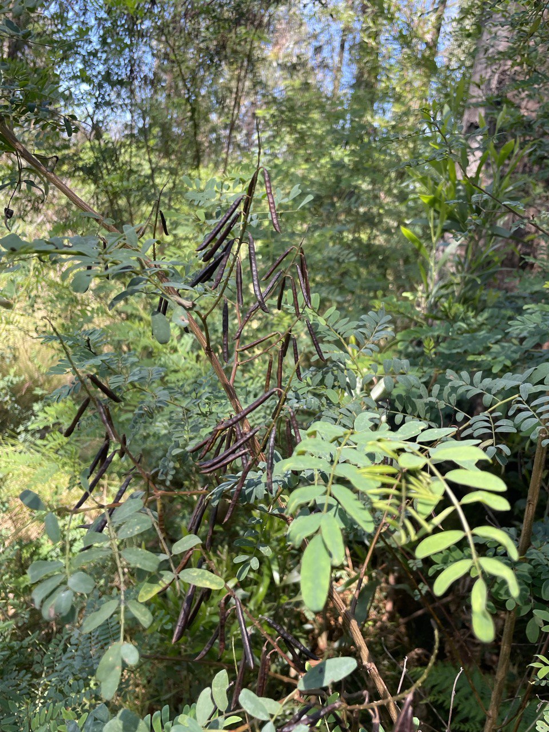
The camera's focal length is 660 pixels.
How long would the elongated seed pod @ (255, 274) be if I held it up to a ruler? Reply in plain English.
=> My estimate is 40 millimetres.
